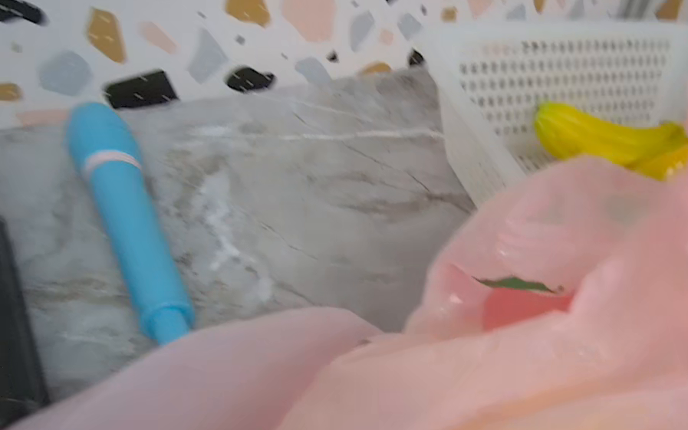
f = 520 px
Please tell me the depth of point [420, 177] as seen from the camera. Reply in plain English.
The distance between the lens and point [420, 177] is 49.3 centimeters.

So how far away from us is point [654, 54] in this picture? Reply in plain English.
In this image, the depth of point [654, 54] is roughly 52.2 centimeters.

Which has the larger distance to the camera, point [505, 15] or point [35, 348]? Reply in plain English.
Seen from the camera, of point [505, 15] and point [35, 348] the further one is point [505, 15].

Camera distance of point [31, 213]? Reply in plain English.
The photo places point [31, 213] at a depth of 43.6 centimeters.

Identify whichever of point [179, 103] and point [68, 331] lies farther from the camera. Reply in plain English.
Comparing how far point [179, 103] and point [68, 331] are from the camera, the farther is point [179, 103].

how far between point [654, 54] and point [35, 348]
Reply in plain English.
Measured point to point, point [654, 54] and point [35, 348] are 58.0 centimeters apart.

